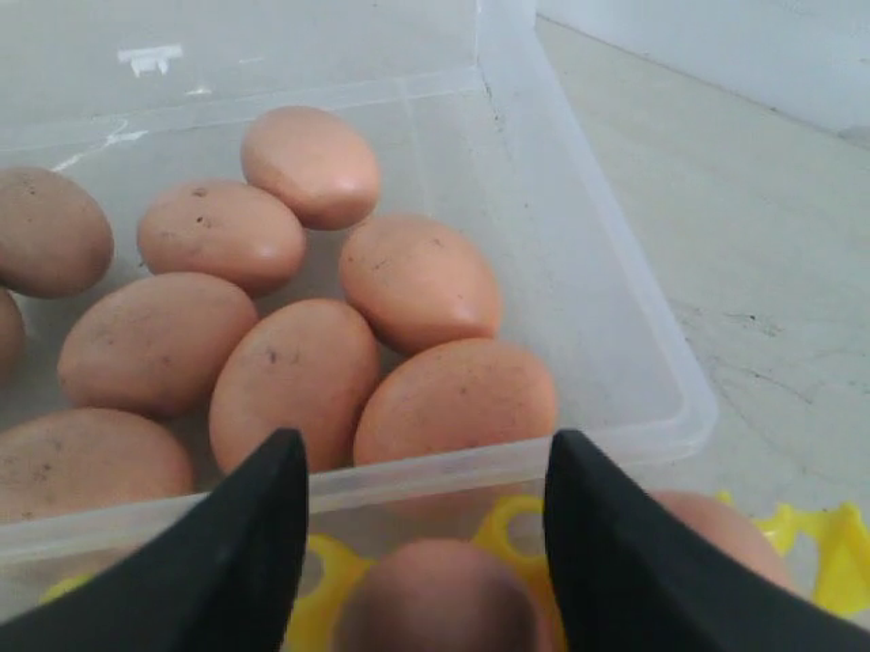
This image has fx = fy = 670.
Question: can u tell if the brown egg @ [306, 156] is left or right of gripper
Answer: Left

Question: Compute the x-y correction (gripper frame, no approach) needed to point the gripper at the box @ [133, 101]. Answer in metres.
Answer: Left 0.139 m, up 0.047 m

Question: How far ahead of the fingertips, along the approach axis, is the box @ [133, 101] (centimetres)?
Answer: 23.4 cm

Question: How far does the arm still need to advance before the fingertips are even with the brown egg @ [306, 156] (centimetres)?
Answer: 13.9 cm

